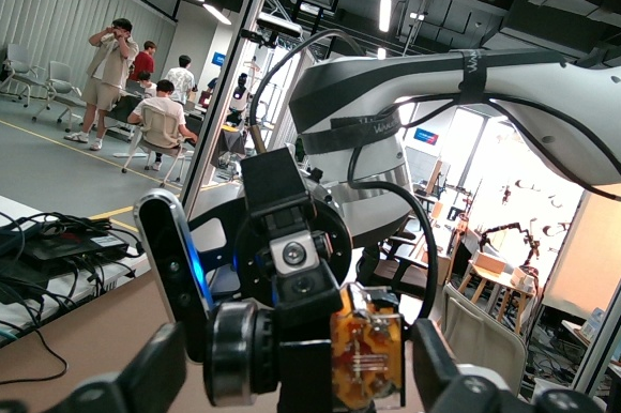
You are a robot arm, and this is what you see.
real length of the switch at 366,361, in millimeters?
40
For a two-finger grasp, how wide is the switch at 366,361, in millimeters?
24
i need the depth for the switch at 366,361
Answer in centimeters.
14.3
